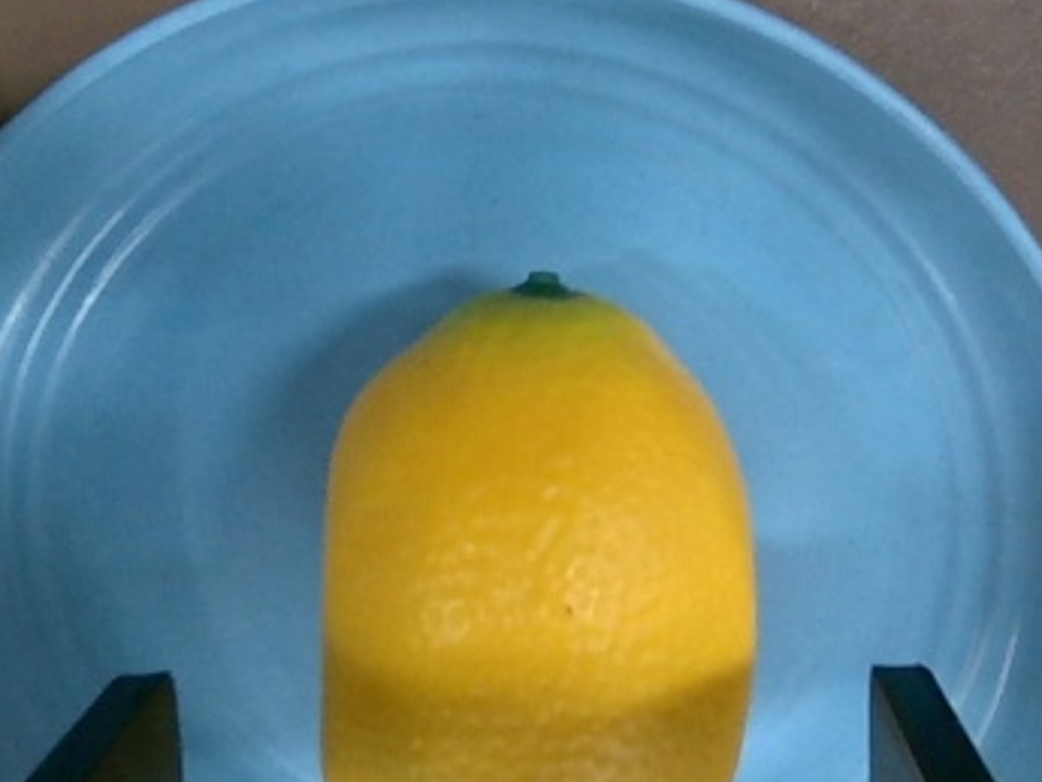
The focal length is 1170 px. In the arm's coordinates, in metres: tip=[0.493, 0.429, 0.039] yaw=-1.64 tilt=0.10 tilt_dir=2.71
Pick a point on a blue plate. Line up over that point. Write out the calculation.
Blue plate: pixel (52, 412)
Spot straight below the gripper: (525, 689)
Error right in the image ≈ -0.075 m
Error up in the image ≈ 0.033 m
Image right, in the arm's axes = (cos(yaw), sin(yaw)) = (cos(-1.64), sin(-1.64)) = (-0.069, -0.998)
Image up, in the arm's axes = (-sin(yaw), cos(yaw)) = (0.998, -0.069)
Move = error right × image right + error up × image up = -0.075 × (-0.069, -0.998) + 0.033 × (0.998, -0.069) = (0.038, 0.073) m
Goal = tip + move = (0.493, 0.429) + (0.038, 0.073) = (0.531, 0.502) m
Length of the move = √(0.038² + 0.073²) = 0.082 m
Lined up before the move (within 0.02 m)? 0.082 ≥ 0.02, so no
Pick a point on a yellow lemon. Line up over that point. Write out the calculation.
Yellow lemon: pixel (536, 578)
Spot straight below the gripper: (525, 689)
Error right in the image ≈ 0.004 m
Error up in the image ≈ 0.027 m
Image right, in the arm's axes = (cos(yaw), sin(yaw)) = (cos(-1.64), sin(-1.64)) = (-0.069, -0.998)
Image up, in the arm's axes = (-sin(yaw), cos(yaw)) = (0.998, -0.069)
Move = error right × image right + error up × image up = 0.004 × (-0.069, -0.998) + 0.027 × (0.998, -0.069) = (0.027, -0.006) m
Goal = tip + move = (0.493, 0.429) + (0.027, -0.006) = (0.520, 0.423) m
Length of the move = √(0.027² + (-0.006)²) = 0.028 m
Lined up before the move (within 0.02 m)? 0.028 ≥ 0.02, so no
